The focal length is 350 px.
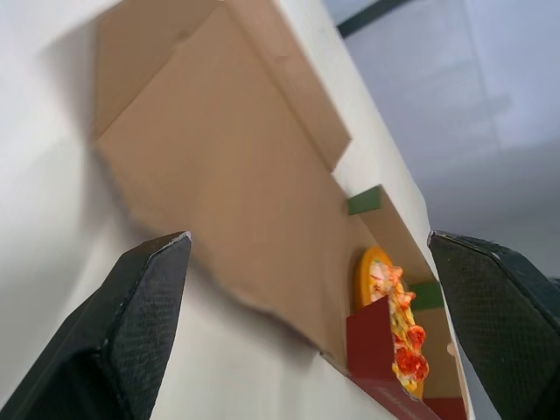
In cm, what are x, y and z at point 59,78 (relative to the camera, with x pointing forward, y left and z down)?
(14.3, 9.3, -5.6)

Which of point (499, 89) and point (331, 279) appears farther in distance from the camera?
point (499, 89)

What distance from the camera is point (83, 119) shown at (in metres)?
0.146

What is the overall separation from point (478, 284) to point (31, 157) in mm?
149

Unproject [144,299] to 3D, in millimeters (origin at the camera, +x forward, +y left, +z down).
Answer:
(68, 27, 18)

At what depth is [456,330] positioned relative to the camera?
0.088m

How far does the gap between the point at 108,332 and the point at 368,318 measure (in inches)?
9.85

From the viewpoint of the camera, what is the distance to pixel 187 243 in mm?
99

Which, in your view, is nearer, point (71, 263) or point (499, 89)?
point (71, 263)

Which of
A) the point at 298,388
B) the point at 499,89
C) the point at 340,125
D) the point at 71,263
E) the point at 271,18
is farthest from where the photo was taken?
the point at 499,89

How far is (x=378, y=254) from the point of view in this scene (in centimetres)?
36.2

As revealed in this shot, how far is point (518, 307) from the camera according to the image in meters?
0.064

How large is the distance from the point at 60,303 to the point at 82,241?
0.024m

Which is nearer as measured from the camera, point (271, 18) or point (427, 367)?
point (271, 18)

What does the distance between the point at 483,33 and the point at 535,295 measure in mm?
922

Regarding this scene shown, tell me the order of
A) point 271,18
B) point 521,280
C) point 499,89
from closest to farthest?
1. point 521,280
2. point 271,18
3. point 499,89

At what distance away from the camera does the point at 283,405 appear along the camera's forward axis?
7.90 inches

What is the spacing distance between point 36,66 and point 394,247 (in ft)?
1.356

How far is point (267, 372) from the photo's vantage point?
198 mm

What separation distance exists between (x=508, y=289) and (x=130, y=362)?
7.3 cm

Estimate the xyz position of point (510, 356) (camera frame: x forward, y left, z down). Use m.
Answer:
(0.067, -0.045, 0.028)

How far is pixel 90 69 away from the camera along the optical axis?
15.5 cm

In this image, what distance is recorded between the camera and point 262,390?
18.9 centimetres
